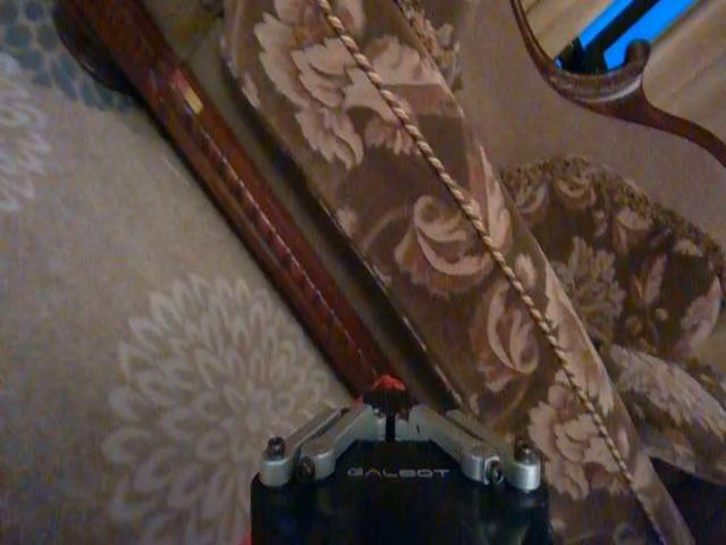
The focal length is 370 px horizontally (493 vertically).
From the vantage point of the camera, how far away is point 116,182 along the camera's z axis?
0.61 m

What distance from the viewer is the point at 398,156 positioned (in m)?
0.52

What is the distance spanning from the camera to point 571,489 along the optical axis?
2.165 feet

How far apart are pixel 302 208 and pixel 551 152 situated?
3.410 feet

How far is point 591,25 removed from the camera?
1.71 metres

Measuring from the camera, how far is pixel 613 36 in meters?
1.72

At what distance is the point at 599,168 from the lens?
1.16 m

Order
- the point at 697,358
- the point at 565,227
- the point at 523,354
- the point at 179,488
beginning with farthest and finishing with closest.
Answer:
the point at 697,358 > the point at 565,227 > the point at 523,354 > the point at 179,488

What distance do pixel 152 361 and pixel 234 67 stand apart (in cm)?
34.0

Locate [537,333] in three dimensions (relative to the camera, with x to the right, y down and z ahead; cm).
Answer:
(26.9, 6.8, 58.7)

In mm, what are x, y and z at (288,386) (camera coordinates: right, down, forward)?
(-158, 165, 734)

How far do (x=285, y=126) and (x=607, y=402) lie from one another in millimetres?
649

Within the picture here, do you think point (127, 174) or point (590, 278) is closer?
point (127, 174)

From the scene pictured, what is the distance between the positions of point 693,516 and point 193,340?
1.19 m

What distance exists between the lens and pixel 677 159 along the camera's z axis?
135.4 cm

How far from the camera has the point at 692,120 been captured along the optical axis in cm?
134.3

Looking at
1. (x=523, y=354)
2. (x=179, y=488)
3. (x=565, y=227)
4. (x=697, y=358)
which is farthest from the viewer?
(x=697, y=358)

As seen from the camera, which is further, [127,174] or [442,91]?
[127,174]

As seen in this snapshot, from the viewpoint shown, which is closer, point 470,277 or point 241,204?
point 470,277

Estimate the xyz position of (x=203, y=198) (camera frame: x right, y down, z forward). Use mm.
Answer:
(-338, -120, 755)

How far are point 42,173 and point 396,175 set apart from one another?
50.8 cm

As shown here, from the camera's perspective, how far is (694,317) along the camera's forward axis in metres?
1.25

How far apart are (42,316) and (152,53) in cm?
34.5
